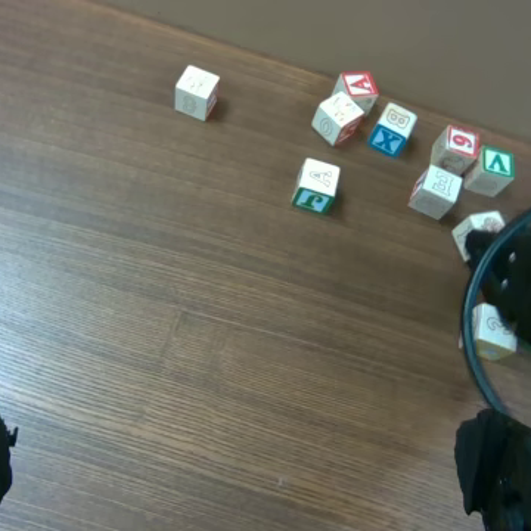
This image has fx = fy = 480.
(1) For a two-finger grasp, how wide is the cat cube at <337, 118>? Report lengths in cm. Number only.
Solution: 3.9
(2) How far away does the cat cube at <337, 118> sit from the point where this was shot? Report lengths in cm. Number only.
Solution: 42.3
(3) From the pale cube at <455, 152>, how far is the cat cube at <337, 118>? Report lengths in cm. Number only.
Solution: 11.0
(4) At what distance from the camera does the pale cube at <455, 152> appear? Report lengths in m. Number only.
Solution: 0.425
